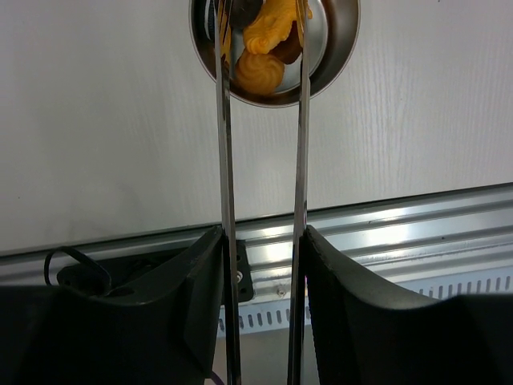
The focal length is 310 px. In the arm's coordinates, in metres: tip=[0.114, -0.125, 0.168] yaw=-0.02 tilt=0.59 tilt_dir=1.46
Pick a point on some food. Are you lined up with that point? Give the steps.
Food: pixel (287, 51)
Where the gripper would land: (254, 166)
Offset right in the picture ≈ 0.027 m
Offset up in the picture ≈ 0.099 m
Picture right, in the arm's axes = (cos(yaw), sin(yaw)) = (cos(-0.02), sin(-0.02)) = (1.000, -0.020)
Picture up, in the arm's axes = (-sin(yaw), cos(yaw)) = (0.020, 1.000)
Move = offset right · picture right + offset up · picture up = 0.027 · (1.000, -0.020) + 0.099 · (0.020, 1.000) = (0.029, 0.098) m
New position = tip + move = (0.114, -0.125) + (0.029, 0.098) = (0.143, -0.027) m
Distance to move = √(0.029² + 0.098²) = 0.102 m
Lined up (within 0.02 m)? 0.102 ≥ 0.02, so no
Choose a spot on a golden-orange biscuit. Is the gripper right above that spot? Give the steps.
Golden-orange biscuit: pixel (259, 72)
Where the gripper would land: (254, 166)
Offset right in the picture ≈ 0.004 m
Offset up in the picture ≈ 0.083 m
Picture right, in the arm's axes = (cos(yaw), sin(yaw)) = (cos(-0.02), sin(-0.02)) = (1.000, -0.020)
Picture up, in the arm's axes = (-sin(yaw), cos(yaw)) = (0.020, 1.000)
Move = offset right · picture right + offset up · picture up = 0.004 · (1.000, -0.020) + 0.083 · (0.020, 1.000) = (0.006, 0.083) m
New position = tip + move = (0.114, -0.125) + (0.006, 0.083) = (0.120, -0.042) m
Distance to move = √(0.006² + 0.083²) = 0.083 m
Lined up (within 0.02 m)? 0.083 ≥ 0.02, so no
